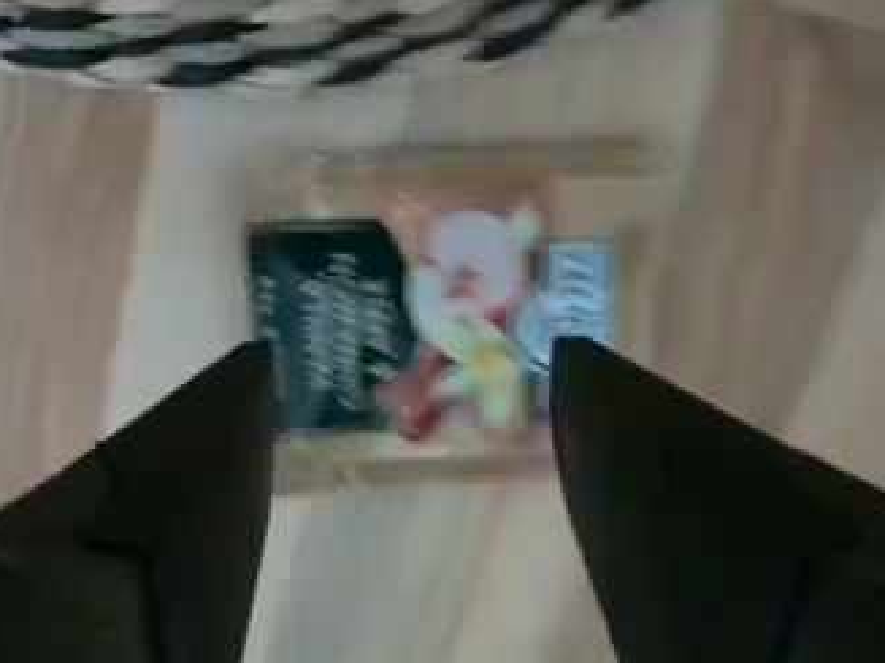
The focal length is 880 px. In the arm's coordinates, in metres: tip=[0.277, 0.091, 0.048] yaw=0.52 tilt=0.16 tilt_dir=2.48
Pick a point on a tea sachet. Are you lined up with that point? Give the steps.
Tea sachet: pixel (428, 309)
Going straight down, the gripper lands at: (411, 281)
Gap right in the image ≈ 0.004 m
Gap up in the image ≈ -0.006 m
Image right, in the arm's axes = (cos(yaw), sin(yaw)) = (cos(0.52), sin(0.52)) = (0.868, 0.497)
Image up, in the arm's axes = (-sin(yaw), cos(yaw)) = (-0.497, 0.868)
Move = gap right · image right + gap up · image up = 0.004 · (0.868, 0.497) + (-0.006) · (-0.497, 0.868) = (0.006, -0.003) m
Target = tip + move = (0.277, 0.091) + (0.006, -0.003) = (0.283, 0.088) m
Length of the move = √(0.006² + (-0.003)²) = 0.007 m
Lined up (within 0.02 m)? 0.007 < 0.02, so yes
